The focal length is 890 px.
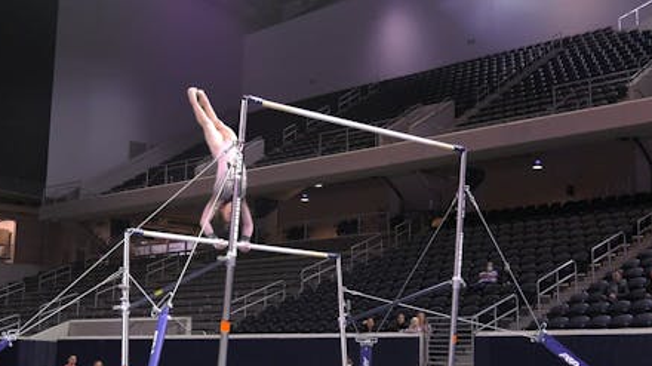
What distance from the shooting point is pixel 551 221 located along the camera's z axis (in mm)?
20759

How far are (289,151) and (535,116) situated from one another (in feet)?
28.0

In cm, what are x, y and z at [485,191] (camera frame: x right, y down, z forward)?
(475, 27, 2691)

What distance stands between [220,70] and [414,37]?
8.26 metres

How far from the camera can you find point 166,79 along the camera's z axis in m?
33.9

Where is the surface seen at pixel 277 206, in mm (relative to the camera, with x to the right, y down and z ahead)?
(-1702, 837, 31494)

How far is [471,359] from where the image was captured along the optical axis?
1584 cm

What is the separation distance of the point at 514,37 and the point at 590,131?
33.5 feet

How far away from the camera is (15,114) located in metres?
29.8

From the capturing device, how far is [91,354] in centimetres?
2131

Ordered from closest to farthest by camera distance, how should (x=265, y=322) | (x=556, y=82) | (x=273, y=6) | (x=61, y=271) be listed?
(x=265, y=322) < (x=556, y=82) < (x=61, y=271) < (x=273, y=6)

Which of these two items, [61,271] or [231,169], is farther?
[61,271]

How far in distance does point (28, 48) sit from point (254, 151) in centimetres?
849

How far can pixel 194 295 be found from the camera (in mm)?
24544

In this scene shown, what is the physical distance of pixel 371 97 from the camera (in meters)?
30.4

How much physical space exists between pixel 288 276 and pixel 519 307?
868 cm

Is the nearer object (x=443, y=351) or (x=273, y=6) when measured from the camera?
(x=443, y=351)

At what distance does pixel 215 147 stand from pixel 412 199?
1539 cm

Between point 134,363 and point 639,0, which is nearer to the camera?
point 134,363

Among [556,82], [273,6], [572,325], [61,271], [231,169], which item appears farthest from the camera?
[273,6]

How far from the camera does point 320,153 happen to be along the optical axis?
25.1 meters

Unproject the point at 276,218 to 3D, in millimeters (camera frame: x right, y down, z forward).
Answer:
(-1766, 1264, 31689)

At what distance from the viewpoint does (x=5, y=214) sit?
32.6 meters
